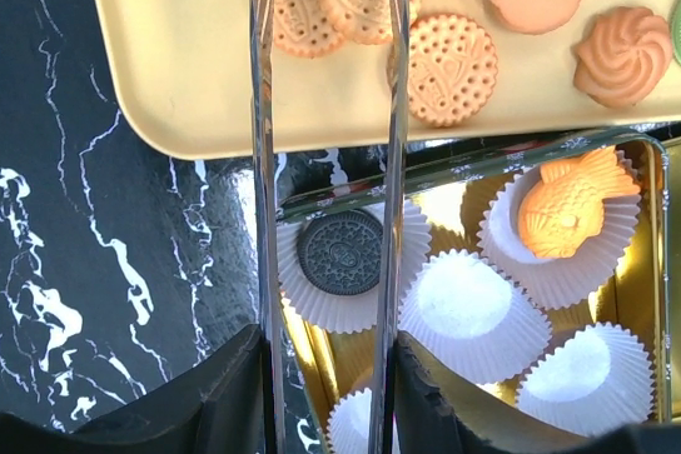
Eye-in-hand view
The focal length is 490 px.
Input: For the next grasp on the gold tin at column 659, row 224, shift left or shift right? If it isn't there, say "none".
Output: right
Input: Any orange swirl in view?
Output: Yes.
Input: left or right to line up w/ the orange fish-shaped cookie at column 568, row 201? If it isn't there, say "none".
Output: right
Input: Locate a black cookie and estimate the distance from the camera (m). If it isn't there, say "none".
Output: column 341, row 253, 0.24 m
